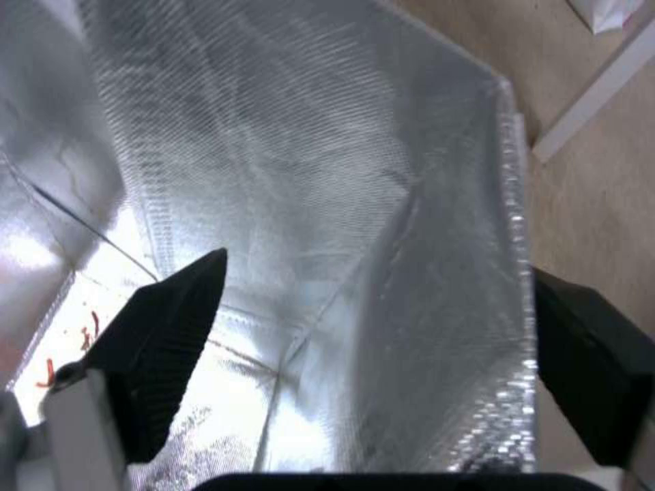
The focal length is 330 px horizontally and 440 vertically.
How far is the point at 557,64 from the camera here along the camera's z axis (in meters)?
0.769

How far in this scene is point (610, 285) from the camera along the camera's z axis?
525 millimetres

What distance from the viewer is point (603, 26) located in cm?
94.8

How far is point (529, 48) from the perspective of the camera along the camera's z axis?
755mm

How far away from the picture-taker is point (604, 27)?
954 millimetres

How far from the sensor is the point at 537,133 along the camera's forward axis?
62.9 cm

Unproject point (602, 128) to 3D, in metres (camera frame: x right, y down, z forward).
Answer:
(0.596, -0.197, 0.720)

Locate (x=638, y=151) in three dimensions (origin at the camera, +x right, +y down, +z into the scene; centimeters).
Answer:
(68.9, -16.3, 73.5)

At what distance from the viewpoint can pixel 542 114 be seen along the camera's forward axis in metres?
0.663

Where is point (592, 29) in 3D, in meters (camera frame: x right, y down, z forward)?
(0.738, -0.462, 0.923)

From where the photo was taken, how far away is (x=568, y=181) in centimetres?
59.4

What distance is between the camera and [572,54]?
817 mm
